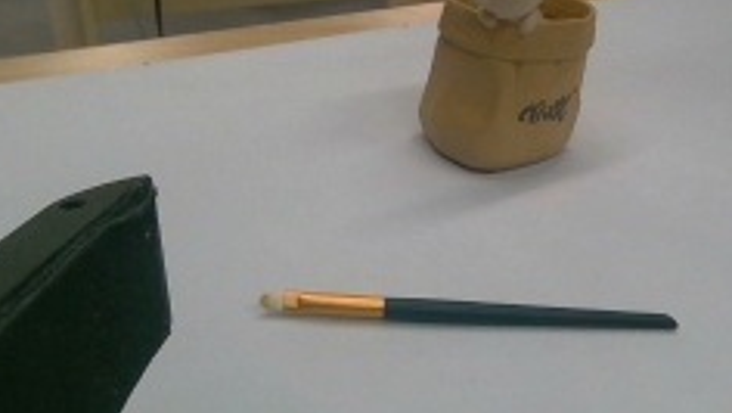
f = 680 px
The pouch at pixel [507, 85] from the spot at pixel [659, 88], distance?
distance from the pouch at pixel [507, 85] to the spot at pixel [659, 88] is roughly 19.4 centimeters

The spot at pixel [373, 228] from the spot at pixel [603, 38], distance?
distance from the spot at pixel [373, 228] to the spot at pixel [603, 38] is roughly 33.8 centimeters

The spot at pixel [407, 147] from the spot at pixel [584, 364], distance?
distance from the spot at pixel [407, 147] to the spot at pixel [584, 364] is roughly 16.4 centimeters

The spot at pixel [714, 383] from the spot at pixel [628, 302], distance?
distance from the spot at pixel [714, 383] to the spot at pixel [628, 302] is roughly 4.5 centimeters

